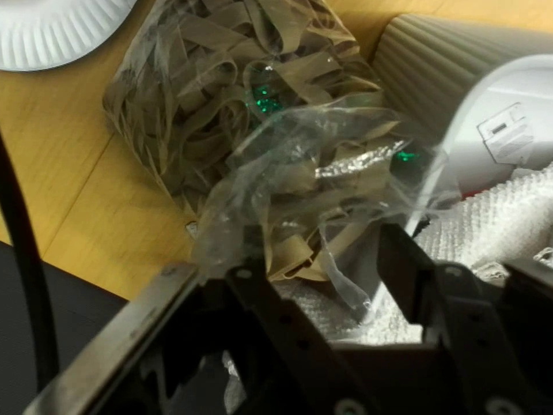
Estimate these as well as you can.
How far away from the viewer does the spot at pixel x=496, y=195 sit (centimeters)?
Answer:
28.0 centimeters
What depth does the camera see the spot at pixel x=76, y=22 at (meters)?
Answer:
0.291 meters
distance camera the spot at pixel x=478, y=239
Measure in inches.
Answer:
10.9 inches
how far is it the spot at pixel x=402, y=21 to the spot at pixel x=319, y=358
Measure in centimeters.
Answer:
26.1 centimeters
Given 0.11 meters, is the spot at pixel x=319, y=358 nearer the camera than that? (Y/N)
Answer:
Y
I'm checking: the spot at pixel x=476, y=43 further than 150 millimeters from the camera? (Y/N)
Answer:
Y
